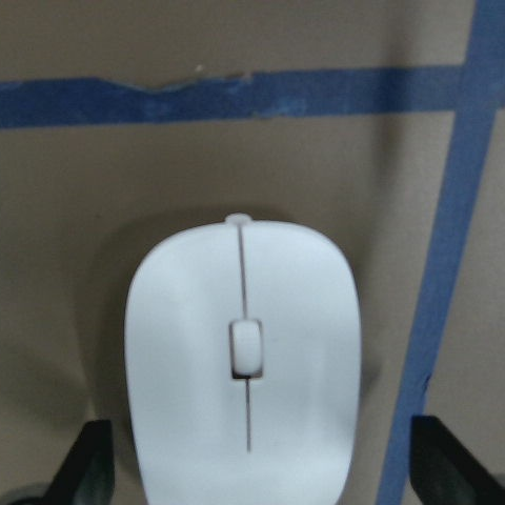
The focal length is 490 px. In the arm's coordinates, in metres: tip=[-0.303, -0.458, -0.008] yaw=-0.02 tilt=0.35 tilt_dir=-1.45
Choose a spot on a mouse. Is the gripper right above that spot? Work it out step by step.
Mouse: pixel (242, 323)
Where the gripper would land: (259, 432)
Error right in the image ≈ -0.008 m
Error up in the image ≈ 0.056 m
Image right, in the arm's axes = (cos(yaw), sin(yaw)) = (cos(-0.02), sin(-0.02)) = (1.000, -0.020)
Image up, in the arm's axes = (-sin(yaw), cos(yaw)) = (0.020, 1.000)
Move = error right × image right + error up × image up = -0.008 × (1.000, -0.020) + 0.056 × (0.020, 1.000) = (-0.007, 0.056) m
New position = tip + move = (-0.303, -0.458) + (-0.007, 0.056) = (-0.310, -0.402) m
Length of the move = √((-0.007)² + 0.056²) = 0.056 m
Lined up (within 0.02 m)? 0.056 ≥ 0.02, so no
